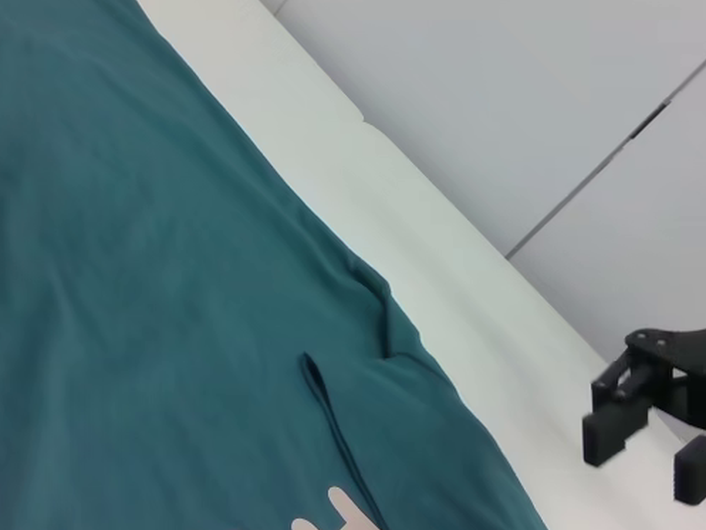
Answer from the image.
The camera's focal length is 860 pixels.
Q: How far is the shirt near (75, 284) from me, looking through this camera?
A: The z-distance from the camera to the shirt near (75, 284) is 0.348 m.
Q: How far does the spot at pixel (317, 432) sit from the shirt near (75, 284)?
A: The shirt near (75, 284) and the spot at pixel (317, 432) are 0.126 m apart.
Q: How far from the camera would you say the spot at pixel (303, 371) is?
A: The spot at pixel (303, 371) appears at a camera distance of 0.421 m.
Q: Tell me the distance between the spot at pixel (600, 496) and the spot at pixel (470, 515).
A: Going straight from the spot at pixel (600, 496) to the spot at pixel (470, 515) covers 0.196 m.
